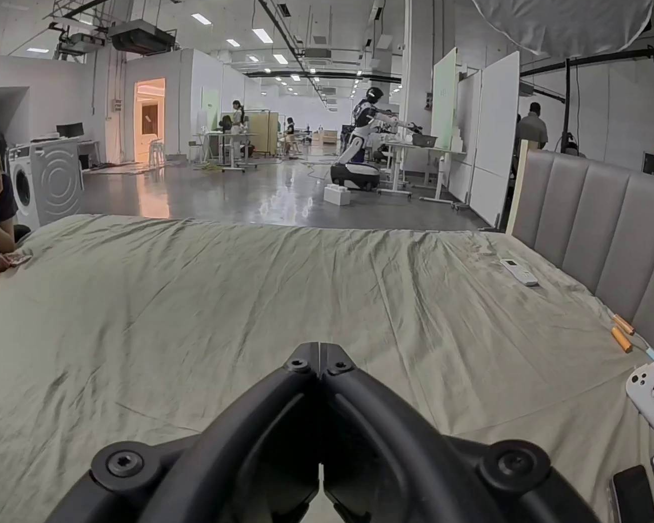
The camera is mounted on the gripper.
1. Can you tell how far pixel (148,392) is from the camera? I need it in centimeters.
31.8 cm
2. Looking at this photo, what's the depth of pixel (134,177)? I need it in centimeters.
441.7 cm
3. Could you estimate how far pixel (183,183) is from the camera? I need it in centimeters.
409.3 cm
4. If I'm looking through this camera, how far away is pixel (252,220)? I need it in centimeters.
267.1 cm
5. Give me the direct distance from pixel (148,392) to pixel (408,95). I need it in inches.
235.2 in
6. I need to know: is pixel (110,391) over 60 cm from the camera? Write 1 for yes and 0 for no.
0
